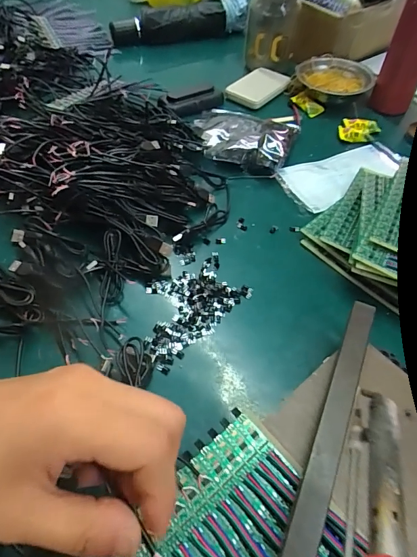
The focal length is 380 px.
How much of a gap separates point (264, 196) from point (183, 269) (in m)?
0.160

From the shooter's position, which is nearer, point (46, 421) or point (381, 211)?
point (46, 421)

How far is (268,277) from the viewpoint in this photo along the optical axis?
16.31 inches

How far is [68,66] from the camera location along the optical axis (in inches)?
24.86

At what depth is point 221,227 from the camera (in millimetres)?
453

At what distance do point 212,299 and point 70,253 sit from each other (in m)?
0.158

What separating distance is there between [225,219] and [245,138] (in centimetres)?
14.0

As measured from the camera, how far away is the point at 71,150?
1.318 ft

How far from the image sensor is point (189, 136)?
51.9 cm

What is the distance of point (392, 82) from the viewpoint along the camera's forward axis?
0.578 meters

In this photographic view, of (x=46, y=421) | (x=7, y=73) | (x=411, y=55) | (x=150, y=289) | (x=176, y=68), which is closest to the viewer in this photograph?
(x=46, y=421)

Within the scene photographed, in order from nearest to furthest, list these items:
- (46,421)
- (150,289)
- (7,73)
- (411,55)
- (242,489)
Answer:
(46,421)
(242,489)
(150,289)
(411,55)
(7,73)

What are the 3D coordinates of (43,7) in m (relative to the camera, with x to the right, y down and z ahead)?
(-0.341, -0.561, 0.780)

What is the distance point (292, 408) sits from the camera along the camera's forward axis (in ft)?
0.966

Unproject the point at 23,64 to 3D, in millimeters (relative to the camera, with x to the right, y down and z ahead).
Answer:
(-299, -346, 608)

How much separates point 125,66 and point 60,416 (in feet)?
2.526

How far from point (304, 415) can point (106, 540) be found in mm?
179

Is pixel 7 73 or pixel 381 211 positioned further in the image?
pixel 7 73

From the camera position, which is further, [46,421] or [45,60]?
[45,60]

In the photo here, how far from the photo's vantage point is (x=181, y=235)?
0.428 meters

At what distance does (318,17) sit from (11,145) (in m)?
0.525

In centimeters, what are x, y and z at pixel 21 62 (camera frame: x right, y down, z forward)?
(-30.3, -35.0, 61.1)

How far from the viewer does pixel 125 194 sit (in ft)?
1.361
